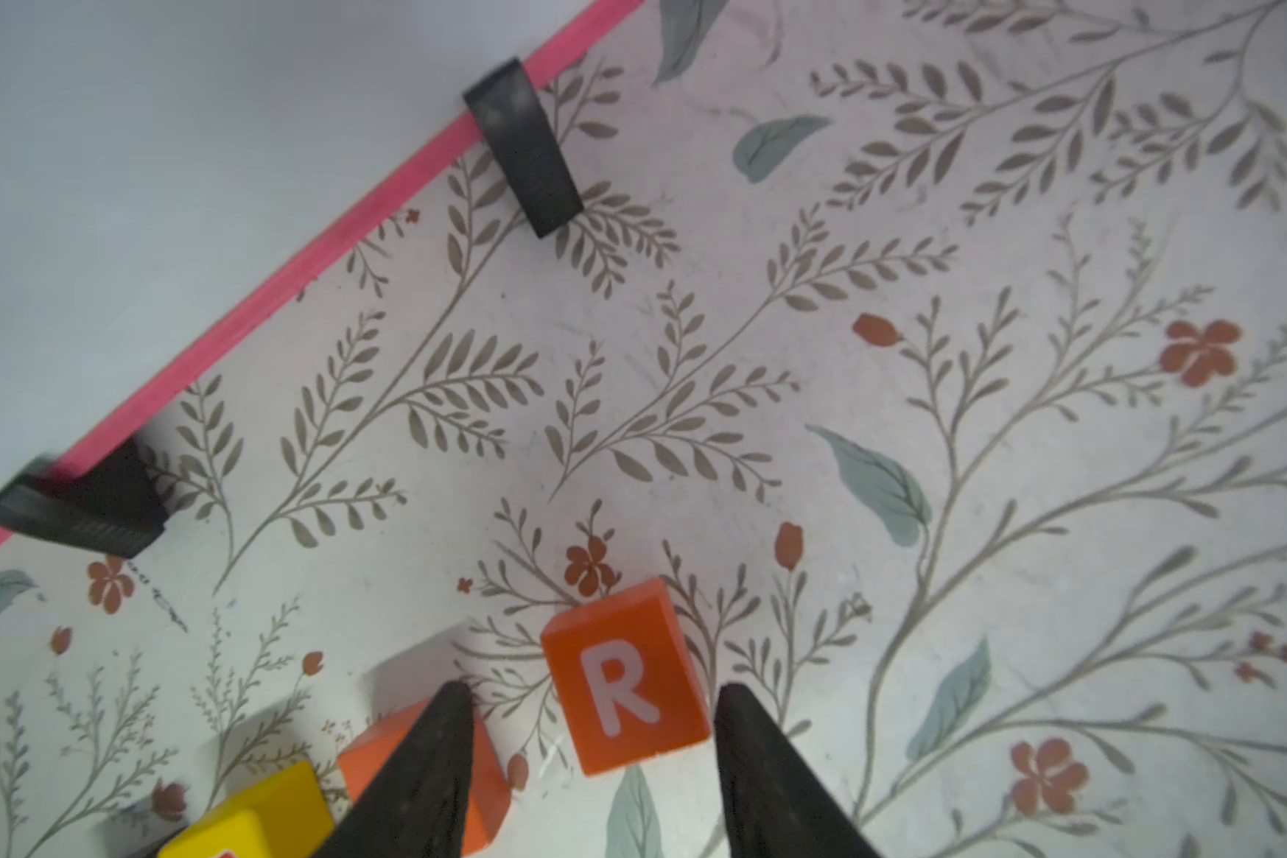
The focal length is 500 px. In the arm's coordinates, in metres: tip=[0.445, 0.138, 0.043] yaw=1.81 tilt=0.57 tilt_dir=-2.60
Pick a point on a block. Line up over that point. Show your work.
Block: pixel (612, 646)
Where the gripper would land: (606, 692)
Error right in the image ≈ 0.001 m
Error up in the image ≈ 0.009 m
Image right, in the arm's axes = (cos(yaw), sin(yaw)) = (cos(1.81), sin(1.81)) = (-0.237, 0.972)
Image up, in the arm's axes = (-sin(yaw), cos(yaw)) = (-0.972, -0.237)
Move = error right × image right + error up × image up = 0.001 × (-0.237, 0.972) + 0.009 × (-0.972, -0.237) = (-0.009, -0.001) m
Target = tip + move = (0.445, 0.138) + (-0.009, -0.001) = (0.436, 0.137) m
Length of the move = √((-0.009)² + (-0.001)²) = 0.009 m
Already lined up (within 0.02 m)? 0.009 < 0.02, so yes
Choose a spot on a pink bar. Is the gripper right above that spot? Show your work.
Pink bar: pixel (190, 363)
Where the gripper would land: (606, 692)
Error right in the image ≈ -0.098 m
Error up in the image ≈ 0.067 m
Image right, in the arm's axes = (cos(yaw), sin(yaw)) = (cos(1.81), sin(1.81)) = (-0.237, 0.972)
Image up, in the arm's axes = (-sin(yaw), cos(yaw)) = (-0.972, -0.237)
Move = error right × image right + error up × image up = -0.098 × (-0.237, 0.972) + 0.067 × (-0.972, -0.237) = (-0.042, -0.111) m
Target = tip + move = (0.445, 0.138) + (-0.042, -0.111) = (0.403, 0.027) m
Length of the move = √((-0.042)² + (-0.111)²) = 0.119 m
Lined up (within 0.02 m)? 0.119 ≥ 0.02, so no
